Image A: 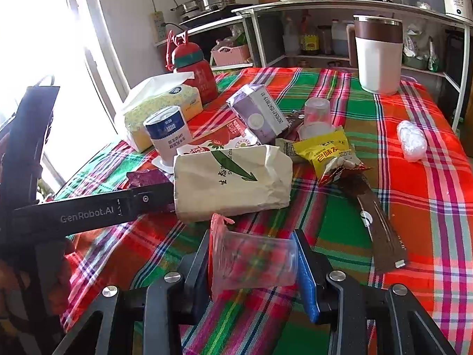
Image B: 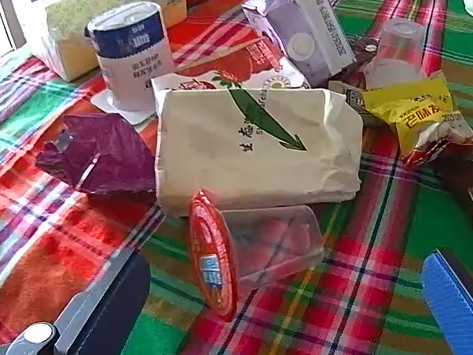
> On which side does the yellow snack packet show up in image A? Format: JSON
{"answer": "right"}
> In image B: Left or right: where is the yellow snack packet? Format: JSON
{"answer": "right"}
